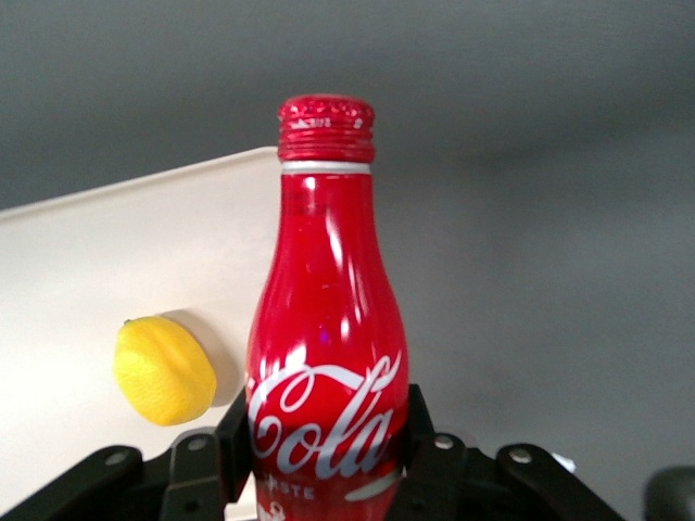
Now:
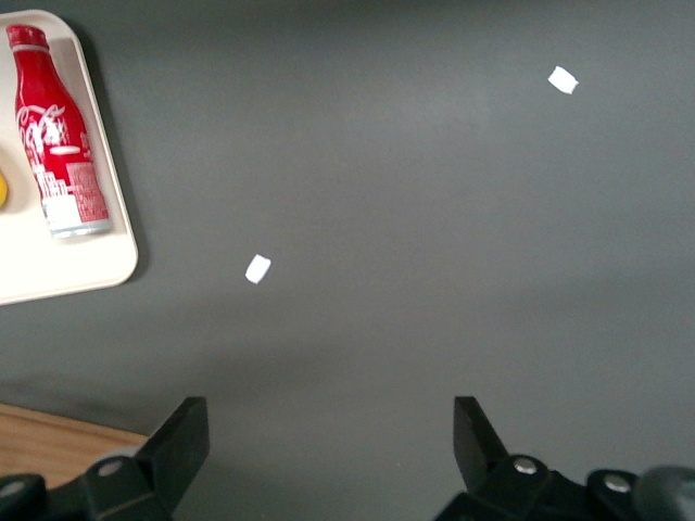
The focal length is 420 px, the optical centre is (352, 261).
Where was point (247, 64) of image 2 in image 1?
[556, 195]
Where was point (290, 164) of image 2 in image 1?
[614, 333]
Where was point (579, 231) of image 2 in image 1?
out of view
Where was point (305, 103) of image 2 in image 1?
[642, 246]
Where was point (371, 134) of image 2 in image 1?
out of view
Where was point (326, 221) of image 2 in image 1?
[664, 413]
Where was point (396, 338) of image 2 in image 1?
out of view
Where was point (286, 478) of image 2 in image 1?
out of view
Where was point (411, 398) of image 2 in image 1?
out of view
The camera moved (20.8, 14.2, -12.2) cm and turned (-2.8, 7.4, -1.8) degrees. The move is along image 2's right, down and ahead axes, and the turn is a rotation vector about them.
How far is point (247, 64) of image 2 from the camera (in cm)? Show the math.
Same point in image 1: (556, 195)
Lens distortion: small
Corrected for the turn = (556, 195) rotated by (2.8, -7.4, 1.8) degrees = (496, 183)
Shift in x = 496 - 247 = 249 px
Pixels from centre = 496 - 352 = 144 px
Depth = (focal length * move right - pixels from centre * move ahead) / shift = (420 * 20.8 - 144 * (-12.2)) / 249 = (8736 - (-1756.8)) / 249 = 10492.8 / 249 = 42.1 cm
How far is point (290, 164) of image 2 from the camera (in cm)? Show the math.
Same point in image 1: (614, 333)
Lens distortion: small
Corrected for the turn = (614, 333) rotated by (2.8, -7.4, 1.8) degrees = (541, 315)
Shift in x = 541 - 290 = 251 px
Pixels from centre = 541 - 352 = 189 px
Depth = (focal length * move right - pixels from centre * move ahead) / shift = (420 * 20.8 - 189 * (-12.2)) / 251 = (8736 - (-2305.8)) / 251 = 11041.8 / 251 = 44.0 cm
